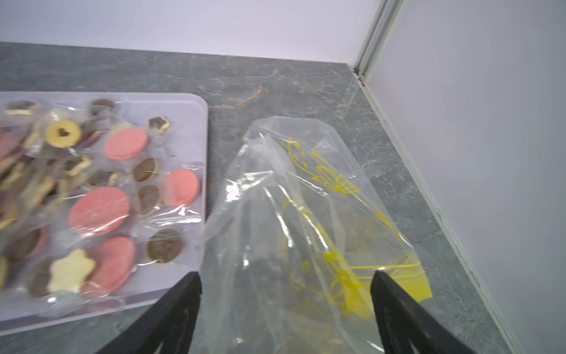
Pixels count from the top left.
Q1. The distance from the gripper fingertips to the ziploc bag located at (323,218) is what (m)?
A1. 0.160 meters

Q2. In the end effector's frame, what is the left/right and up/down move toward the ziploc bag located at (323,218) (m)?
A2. right: 0.048 meters; down: 0.071 meters

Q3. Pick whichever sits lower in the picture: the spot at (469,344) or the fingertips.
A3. the spot at (469,344)

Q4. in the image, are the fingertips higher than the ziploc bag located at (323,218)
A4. no

